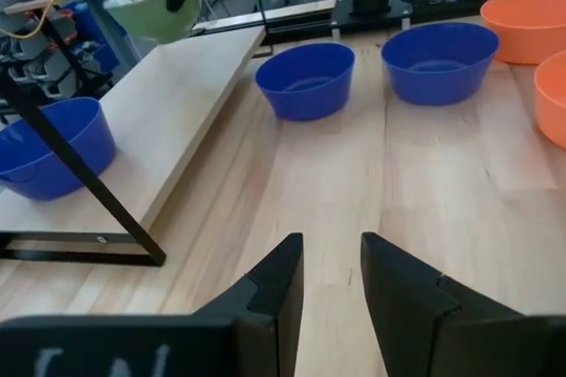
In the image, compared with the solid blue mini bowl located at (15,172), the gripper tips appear lower.
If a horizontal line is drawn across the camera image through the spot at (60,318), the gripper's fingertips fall above it.
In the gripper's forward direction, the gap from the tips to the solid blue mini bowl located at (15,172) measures 18 cm.
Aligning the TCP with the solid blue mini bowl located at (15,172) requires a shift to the left.
